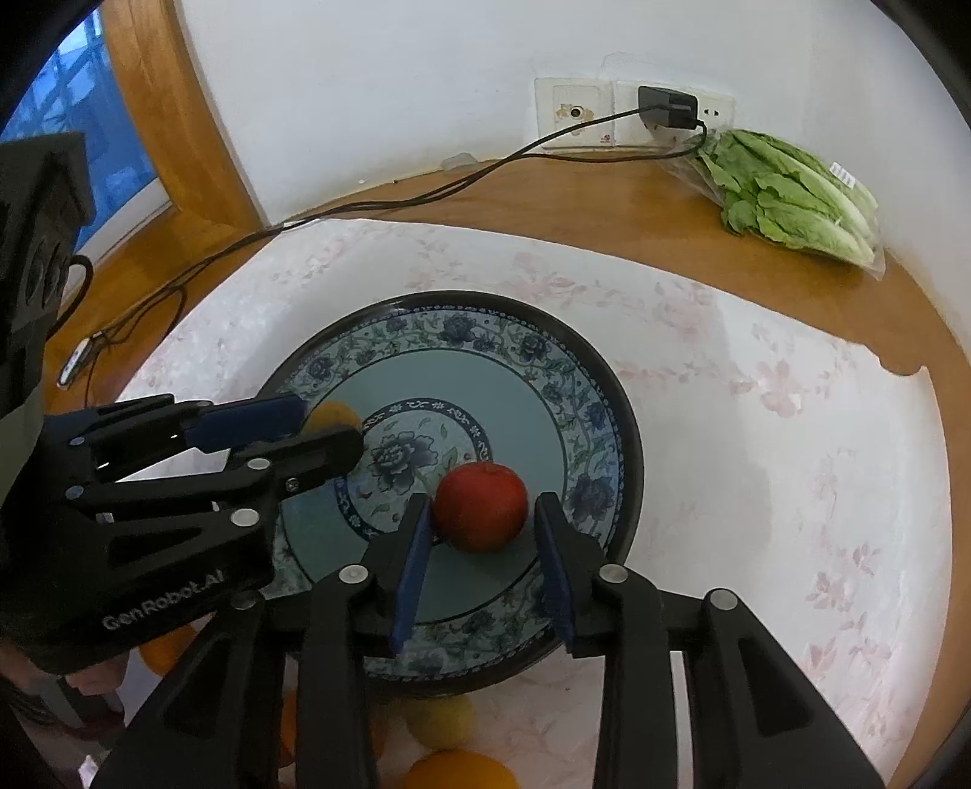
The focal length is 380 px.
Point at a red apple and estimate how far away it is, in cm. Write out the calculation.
Location: (480, 508)
Endpoints: (435, 494), (525, 520)
Size in the image = sqrt((525 - 435)**2 + (520 - 494)**2) = 94 px
Physical size ~ 2.9 cm
Depth = focal length * physical size / size in the image = 380 * 2.9 / 94 = 11.7 cm
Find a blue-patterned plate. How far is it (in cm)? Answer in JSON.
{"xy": [449, 379], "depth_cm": 17.0}
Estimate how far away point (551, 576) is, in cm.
8.5
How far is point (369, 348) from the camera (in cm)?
18.4
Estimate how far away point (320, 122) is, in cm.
27.6
